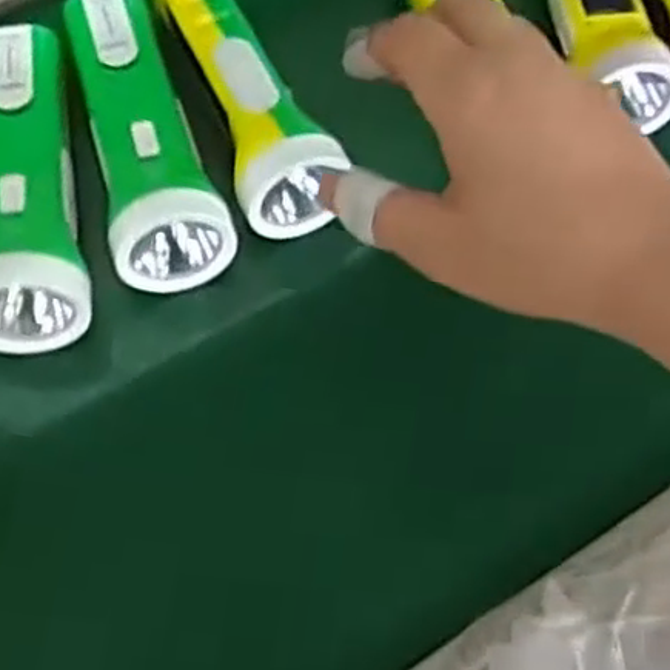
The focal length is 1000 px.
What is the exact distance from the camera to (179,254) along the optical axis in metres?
0.45

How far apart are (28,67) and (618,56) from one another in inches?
11.22

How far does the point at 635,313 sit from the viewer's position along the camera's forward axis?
0.28m

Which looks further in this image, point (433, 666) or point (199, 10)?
point (199, 10)

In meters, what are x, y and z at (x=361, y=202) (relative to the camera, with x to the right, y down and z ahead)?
(0.009, -0.044, 0.332)

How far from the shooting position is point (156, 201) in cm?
44.0

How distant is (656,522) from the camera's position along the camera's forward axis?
405mm

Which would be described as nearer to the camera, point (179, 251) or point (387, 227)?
point (387, 227)

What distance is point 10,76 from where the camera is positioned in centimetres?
48.0

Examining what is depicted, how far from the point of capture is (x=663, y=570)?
391 millimetres

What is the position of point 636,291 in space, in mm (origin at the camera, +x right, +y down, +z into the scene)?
(85, -12, 277)

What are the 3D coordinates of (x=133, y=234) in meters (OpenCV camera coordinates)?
(-0.086, -0.043, 0.434)

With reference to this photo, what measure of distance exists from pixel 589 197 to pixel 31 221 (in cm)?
26.2

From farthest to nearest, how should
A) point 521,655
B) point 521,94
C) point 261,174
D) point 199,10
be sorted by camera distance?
point 199,10, point 261,174, point 521,655, point 521,94

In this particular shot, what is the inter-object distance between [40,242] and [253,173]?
0.318 ft

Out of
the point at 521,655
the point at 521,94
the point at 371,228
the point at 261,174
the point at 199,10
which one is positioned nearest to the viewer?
the point at 521,94

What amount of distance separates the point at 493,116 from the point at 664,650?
0.22 metres

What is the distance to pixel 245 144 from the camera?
452 mm

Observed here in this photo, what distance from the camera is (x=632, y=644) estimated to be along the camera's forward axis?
38.0 centimetres

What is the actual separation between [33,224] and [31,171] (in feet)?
0.09

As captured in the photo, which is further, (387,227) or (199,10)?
(199,10)

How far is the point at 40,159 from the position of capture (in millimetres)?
460

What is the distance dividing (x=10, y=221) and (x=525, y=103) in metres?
0.25
